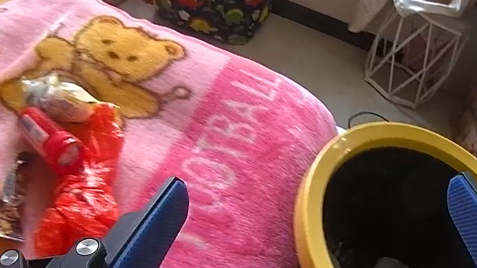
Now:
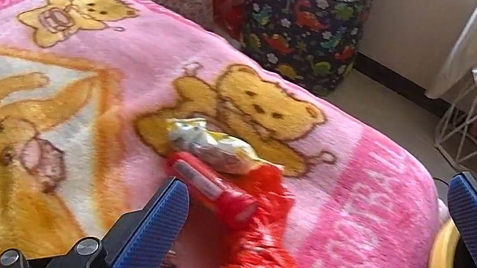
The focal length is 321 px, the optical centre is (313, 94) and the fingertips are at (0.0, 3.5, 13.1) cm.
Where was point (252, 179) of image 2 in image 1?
[90, 123]
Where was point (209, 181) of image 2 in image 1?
[42, 129]
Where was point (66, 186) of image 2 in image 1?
out of view
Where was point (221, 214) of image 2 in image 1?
[48, 160]
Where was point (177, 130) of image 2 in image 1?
[28, 88]
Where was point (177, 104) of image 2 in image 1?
[37, 65]
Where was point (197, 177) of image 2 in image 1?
[33, 128]
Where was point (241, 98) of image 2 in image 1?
[97, 48]
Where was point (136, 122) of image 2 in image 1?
[0, 90]
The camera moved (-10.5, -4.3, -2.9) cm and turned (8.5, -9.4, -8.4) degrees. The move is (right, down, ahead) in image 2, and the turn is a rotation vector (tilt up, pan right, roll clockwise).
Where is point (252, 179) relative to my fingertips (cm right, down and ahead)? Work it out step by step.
Match in image 1: (90, 123)
Lens distortion: too large to triangulate
Depth ≈ 28.2 cm
Right of the camera ≈ -5.6 cm
Down from the camera ≈ 7.8 cm
Offset = (right, down, depth) - fingertips = (-5.6, 7.8, 28.2) - (0.0, 3.5, 13.1) = (-5.6, 4.3, 15.1) cm
Between the fingers? no
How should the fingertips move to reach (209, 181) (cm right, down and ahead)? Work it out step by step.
Match in image 1: (42, 129)
Lens distortion: too large to triangulate
Depth ≈ 24.6 cm
Right of the camera ≈ -8.5 cm
Down from the camera ≈ 7.1 cm
Offset = (right, down, depth) - fingertips = (-8.5, 7.1, 24.6) - (0.0, 3.5, 13.1) = (-8.5, 3.6, 11.5) cm
Between the fingers? no
